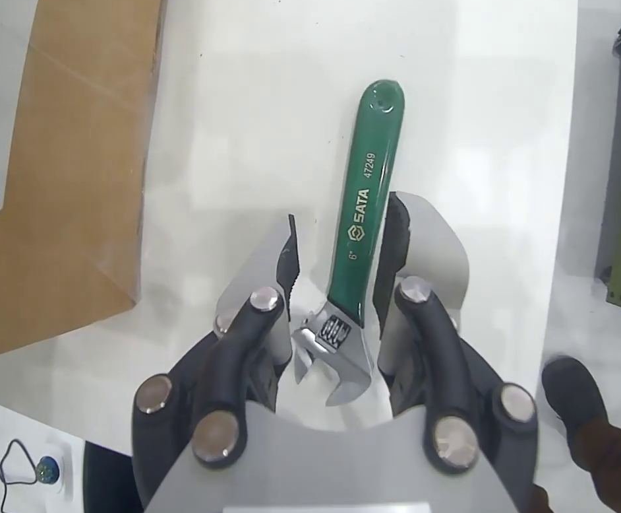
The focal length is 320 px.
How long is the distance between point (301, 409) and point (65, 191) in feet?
0.500

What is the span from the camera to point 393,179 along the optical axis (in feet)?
0.492

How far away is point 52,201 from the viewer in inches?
5.44

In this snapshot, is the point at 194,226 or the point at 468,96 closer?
the point at 468,96

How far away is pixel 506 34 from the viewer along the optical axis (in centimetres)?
12.8

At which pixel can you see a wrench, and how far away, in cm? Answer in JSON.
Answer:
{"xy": [368, 162], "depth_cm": 13.9}

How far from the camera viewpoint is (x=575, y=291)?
25.87 inches

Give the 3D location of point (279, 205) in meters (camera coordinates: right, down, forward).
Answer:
(-0.017, -0.027, 0.167)

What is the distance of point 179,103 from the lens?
17.6 cm

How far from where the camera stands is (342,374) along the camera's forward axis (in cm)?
15.6

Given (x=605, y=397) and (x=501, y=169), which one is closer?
(x=501, y=169)

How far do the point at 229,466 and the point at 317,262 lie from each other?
111 mm

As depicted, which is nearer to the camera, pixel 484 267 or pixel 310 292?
pixel 484 267

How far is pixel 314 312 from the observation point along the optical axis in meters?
0.169

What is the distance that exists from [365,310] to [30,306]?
0.469ft

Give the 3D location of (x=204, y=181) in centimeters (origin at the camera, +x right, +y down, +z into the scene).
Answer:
(-5.9, -4.1, 17.7)

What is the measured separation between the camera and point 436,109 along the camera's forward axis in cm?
14.1
